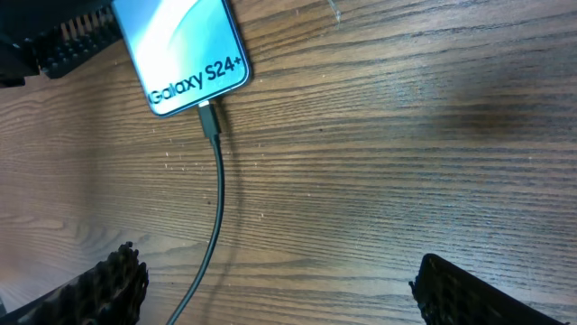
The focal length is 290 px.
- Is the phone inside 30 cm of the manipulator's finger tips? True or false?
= true
